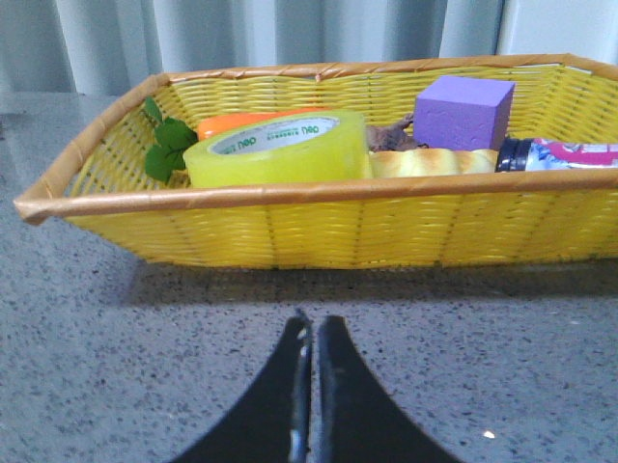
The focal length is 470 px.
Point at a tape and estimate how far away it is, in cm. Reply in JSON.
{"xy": [278, 149], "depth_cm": 24.8}
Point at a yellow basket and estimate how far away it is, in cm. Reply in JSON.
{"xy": [289, 226], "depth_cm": 23.1}
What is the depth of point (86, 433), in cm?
18.5
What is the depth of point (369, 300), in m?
0.251
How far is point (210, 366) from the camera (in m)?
0.214
